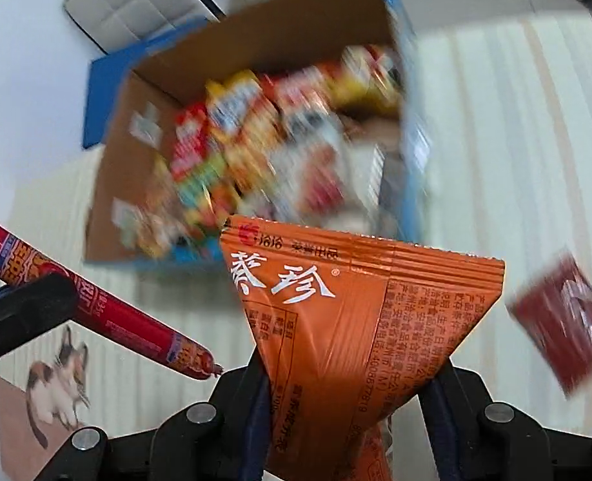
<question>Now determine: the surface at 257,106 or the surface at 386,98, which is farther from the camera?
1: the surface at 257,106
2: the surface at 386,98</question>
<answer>1</answer>
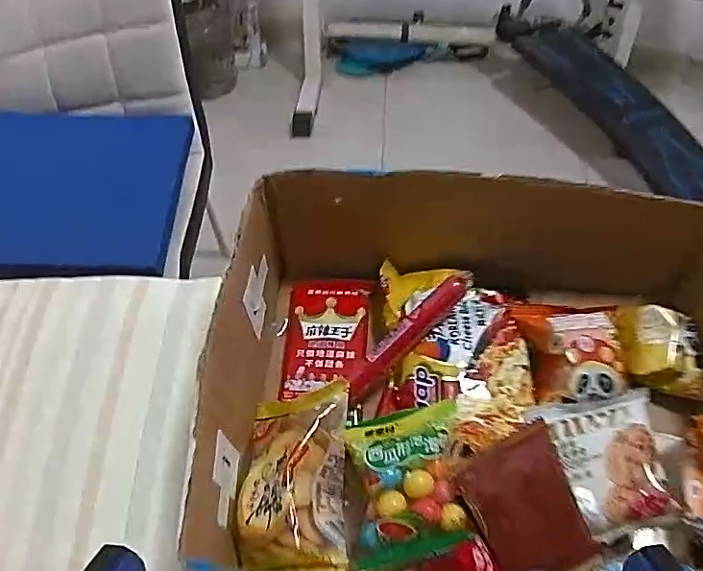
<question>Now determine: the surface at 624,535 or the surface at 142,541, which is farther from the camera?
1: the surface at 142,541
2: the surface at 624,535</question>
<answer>1</answer>
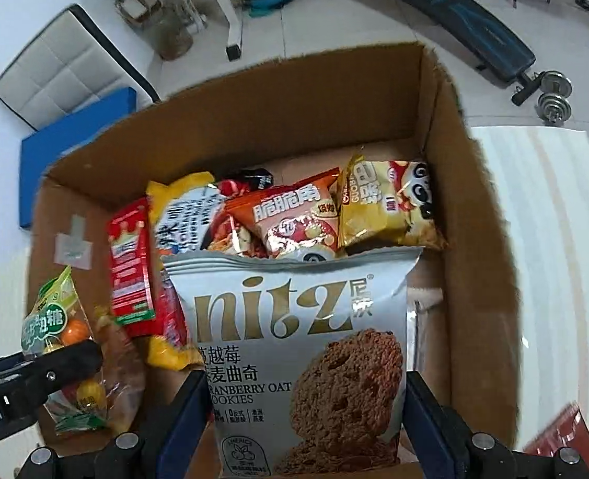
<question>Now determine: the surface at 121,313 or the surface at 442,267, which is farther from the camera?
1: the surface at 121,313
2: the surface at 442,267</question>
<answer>1</answer>
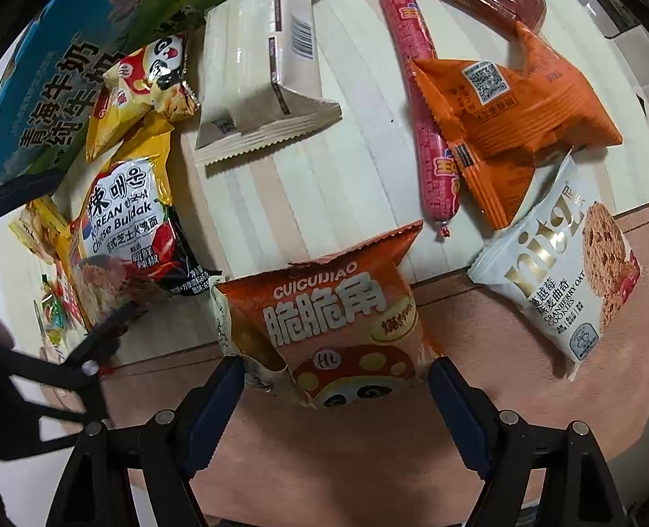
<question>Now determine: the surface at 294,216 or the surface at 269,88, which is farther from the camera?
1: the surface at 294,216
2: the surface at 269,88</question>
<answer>1</answer>
